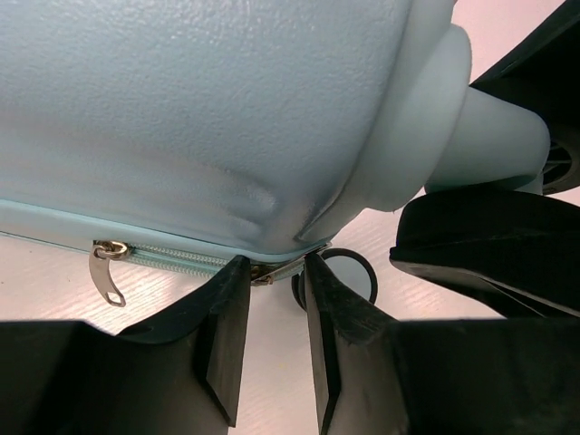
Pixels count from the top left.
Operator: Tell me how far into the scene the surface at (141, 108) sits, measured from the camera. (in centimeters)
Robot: That's 8.5 centimeters.
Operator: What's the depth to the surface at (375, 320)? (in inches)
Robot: Roughly 3.1 inches from the viewpoint.
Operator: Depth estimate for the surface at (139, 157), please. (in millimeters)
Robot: Around 99 millimeters.
